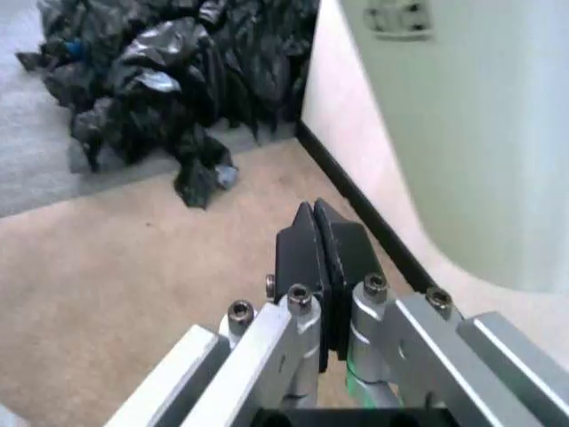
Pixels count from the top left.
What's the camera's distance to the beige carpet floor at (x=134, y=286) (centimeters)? Approx. 56.7 cm.
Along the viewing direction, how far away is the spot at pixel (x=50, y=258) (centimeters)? Approx. 57.0 cm.
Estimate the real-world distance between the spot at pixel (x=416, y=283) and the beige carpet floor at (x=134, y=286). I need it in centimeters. Approx. 61.8 cm.
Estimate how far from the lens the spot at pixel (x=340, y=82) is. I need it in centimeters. Approx. 77.1 cm.
